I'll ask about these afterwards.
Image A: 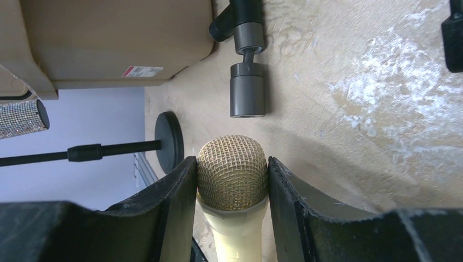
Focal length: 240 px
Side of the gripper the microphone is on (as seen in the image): left
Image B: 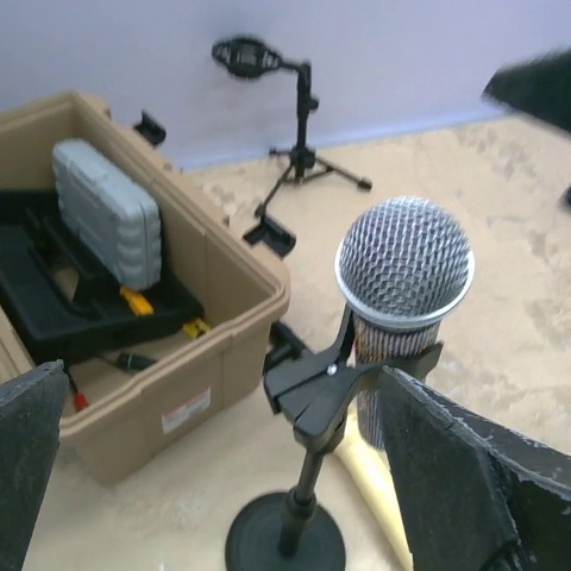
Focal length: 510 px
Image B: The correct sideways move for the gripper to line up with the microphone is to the right.
